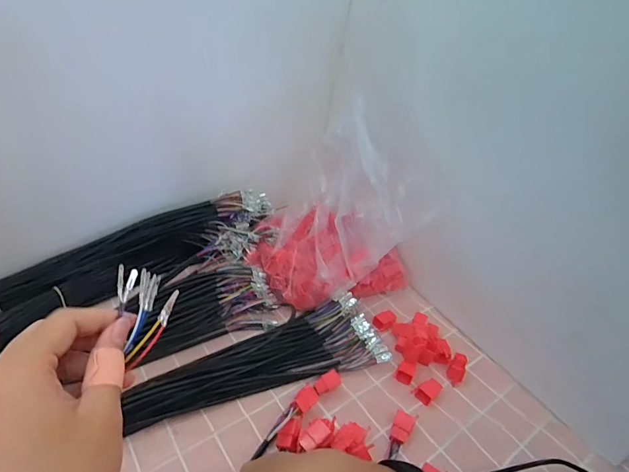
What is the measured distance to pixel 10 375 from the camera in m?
0.15

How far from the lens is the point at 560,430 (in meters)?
0.47

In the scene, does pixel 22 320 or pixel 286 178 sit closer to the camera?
pixel 22 320

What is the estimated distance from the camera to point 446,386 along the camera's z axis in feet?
1.63

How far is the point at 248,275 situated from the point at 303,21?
0.44m

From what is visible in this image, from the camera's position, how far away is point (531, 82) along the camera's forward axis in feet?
1.23

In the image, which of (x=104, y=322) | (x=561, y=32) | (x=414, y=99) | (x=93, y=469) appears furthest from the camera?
(x=414, y=99)

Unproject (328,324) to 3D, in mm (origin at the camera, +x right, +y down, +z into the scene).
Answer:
(17, 120, 528)

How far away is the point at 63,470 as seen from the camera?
144mm

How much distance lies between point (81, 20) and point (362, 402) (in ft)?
2.36

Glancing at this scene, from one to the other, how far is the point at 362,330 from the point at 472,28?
378 millimetres

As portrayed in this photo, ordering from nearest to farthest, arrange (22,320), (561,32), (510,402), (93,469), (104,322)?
(93,469)
(104,322)
(561,32)
(22,320)
(510,402)

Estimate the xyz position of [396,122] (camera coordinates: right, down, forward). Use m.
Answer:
(0.114, -0.160, 0.560)

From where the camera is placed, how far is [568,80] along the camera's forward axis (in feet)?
1.07

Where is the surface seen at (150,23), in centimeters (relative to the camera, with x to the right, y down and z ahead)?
(-28.6, -36.9, 64.6)

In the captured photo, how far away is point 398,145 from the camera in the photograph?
1.870 ft

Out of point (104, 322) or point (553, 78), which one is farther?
point (553, 78)

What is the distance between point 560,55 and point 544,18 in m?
0.04

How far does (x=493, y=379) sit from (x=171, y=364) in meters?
0.41

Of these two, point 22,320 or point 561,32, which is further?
point 22,320

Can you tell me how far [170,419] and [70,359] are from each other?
0.805ft

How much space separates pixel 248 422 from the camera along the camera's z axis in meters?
0.42

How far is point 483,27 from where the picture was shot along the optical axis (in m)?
0.43
